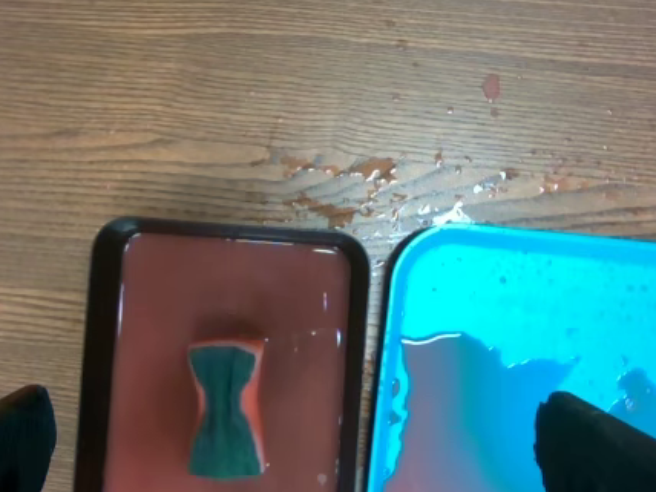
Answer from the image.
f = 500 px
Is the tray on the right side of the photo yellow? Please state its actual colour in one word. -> Blue
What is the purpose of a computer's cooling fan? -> It moves air through the computer to carry heat away from its components.
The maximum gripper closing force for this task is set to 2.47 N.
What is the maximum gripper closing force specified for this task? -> 2.47 N
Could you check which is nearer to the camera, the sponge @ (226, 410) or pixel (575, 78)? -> the sponge @ (226, 410)
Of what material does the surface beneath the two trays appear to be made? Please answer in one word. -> Wood
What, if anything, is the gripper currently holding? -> Nothing
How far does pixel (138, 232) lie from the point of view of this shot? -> 36.0 centimetres
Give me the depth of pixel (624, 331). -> 38.4 centimetres
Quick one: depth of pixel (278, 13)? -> 37.9 centimetres
